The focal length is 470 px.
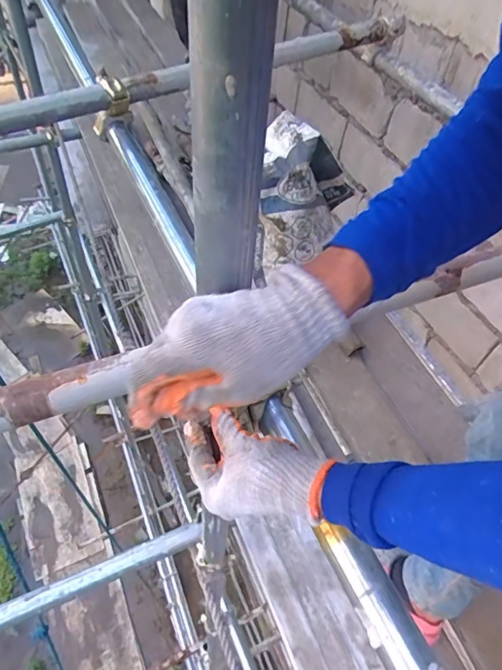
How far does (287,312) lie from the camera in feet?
1.051

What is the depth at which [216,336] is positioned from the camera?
12.09 inches

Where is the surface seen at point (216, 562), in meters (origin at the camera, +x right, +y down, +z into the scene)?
(-0.071, 0.466, 0.962)

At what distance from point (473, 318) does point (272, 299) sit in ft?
4.406

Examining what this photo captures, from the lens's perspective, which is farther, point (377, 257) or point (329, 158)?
point (329, 158)

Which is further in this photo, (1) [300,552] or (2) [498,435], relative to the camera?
(1) [300,552]

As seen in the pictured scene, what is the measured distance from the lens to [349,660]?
0.853 metres

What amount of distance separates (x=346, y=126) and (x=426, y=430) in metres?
1.222

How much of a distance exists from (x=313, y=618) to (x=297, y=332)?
2.604 feet

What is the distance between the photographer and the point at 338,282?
1.082 feet

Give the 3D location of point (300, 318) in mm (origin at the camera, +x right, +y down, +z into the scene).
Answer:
(34, -12, 320)

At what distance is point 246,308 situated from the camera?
0.325 m

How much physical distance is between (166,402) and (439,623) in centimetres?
80.9

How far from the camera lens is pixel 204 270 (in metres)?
0.375

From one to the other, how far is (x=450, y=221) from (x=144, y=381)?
0.248 m

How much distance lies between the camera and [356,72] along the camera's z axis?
1578 millimetres

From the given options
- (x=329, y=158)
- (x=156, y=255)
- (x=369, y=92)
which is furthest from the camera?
(x=369, y=92)

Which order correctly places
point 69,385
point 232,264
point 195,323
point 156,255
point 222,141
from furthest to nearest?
1. point 156,255
2. point 69,385
3. point 232,264
4. point 195,323
5. point 222,141

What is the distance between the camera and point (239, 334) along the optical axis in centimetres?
31.0

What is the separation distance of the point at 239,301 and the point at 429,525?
0.206 m

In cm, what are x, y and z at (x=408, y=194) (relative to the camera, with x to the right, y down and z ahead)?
(12.0, -10.8, 35.9)

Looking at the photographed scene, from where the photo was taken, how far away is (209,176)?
0.299 metres
